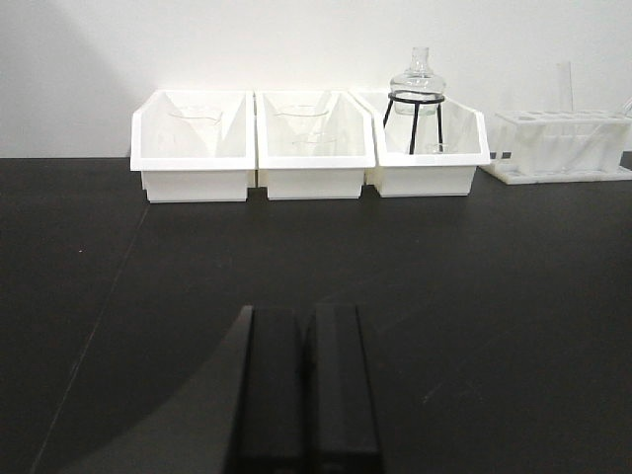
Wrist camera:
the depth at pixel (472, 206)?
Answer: 664 millimetres
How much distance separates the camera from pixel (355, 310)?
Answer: 109 millimetres
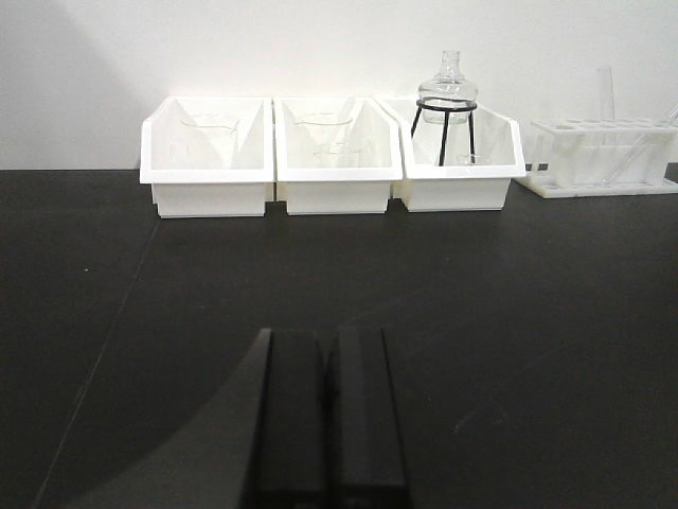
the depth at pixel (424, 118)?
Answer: 712 millimetres
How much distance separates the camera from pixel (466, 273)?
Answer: 537 millimetres
